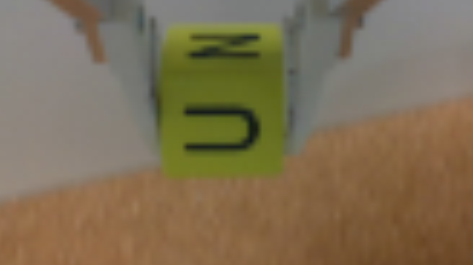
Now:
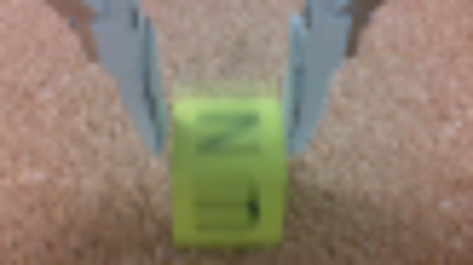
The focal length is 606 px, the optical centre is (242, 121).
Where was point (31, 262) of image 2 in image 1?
out of view
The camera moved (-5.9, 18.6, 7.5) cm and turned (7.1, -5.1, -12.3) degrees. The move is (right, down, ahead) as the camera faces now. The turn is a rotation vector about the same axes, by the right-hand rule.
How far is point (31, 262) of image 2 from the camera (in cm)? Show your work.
Same point in image 1: out of view, so can't triangulate
Estimated depth ≈ 19.3 cm
